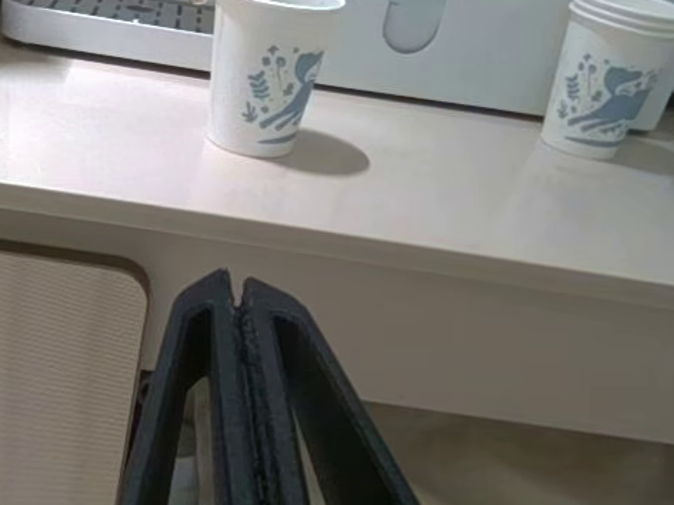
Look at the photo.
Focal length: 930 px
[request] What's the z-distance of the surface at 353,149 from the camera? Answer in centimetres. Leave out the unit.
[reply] 61.3
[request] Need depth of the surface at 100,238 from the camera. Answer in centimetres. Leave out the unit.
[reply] 48.0
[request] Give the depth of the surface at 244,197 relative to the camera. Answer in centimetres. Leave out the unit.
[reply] 50.5
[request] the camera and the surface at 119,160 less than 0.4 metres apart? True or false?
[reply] False
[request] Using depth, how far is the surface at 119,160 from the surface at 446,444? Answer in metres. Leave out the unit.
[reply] 0.450
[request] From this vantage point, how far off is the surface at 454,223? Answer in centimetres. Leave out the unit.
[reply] 53.6
